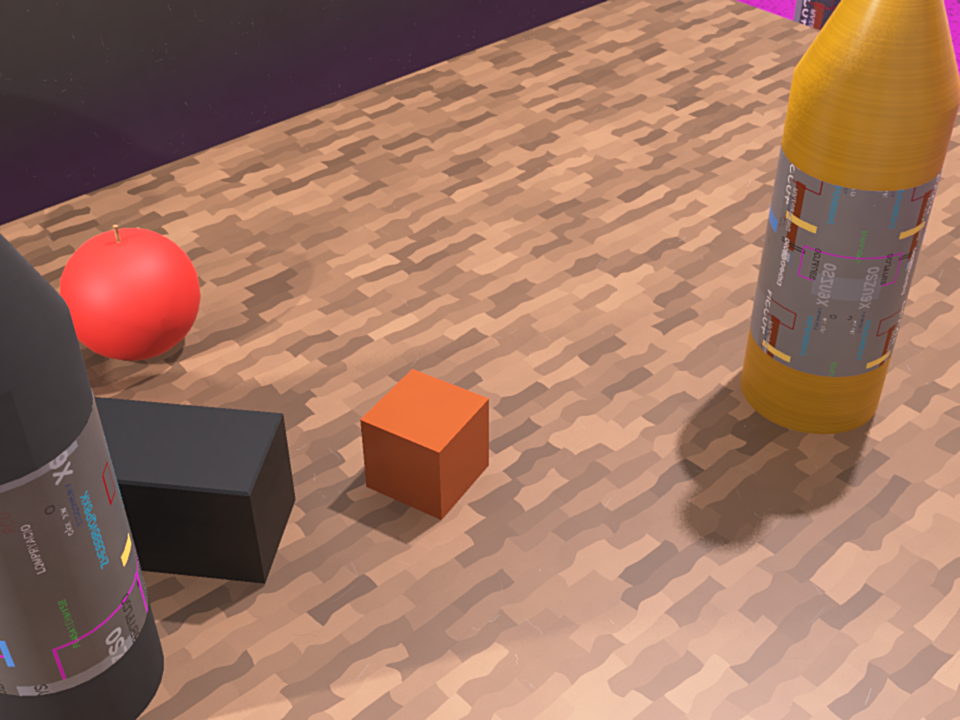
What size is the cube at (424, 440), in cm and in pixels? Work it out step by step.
Actual size ≈ 6.4 cm
Edge pixels: (398, 500), (450, 384)
Apparent size = √((450 - 398)² + (500 - 384)²) = 127 px
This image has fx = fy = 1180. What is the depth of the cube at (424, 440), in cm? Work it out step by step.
Distance from the camera = focal length · actual size / apparent size = 1180 · 6.4 / 127 = 59.5 cm
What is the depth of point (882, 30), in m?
0.510
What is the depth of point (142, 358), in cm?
67.1
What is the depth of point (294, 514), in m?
0.589
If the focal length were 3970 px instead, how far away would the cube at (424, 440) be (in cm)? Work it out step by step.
Distance from the camera = focal length · actual size / apparent size = 3970 · 6.4 / 127 = 200.1 cm
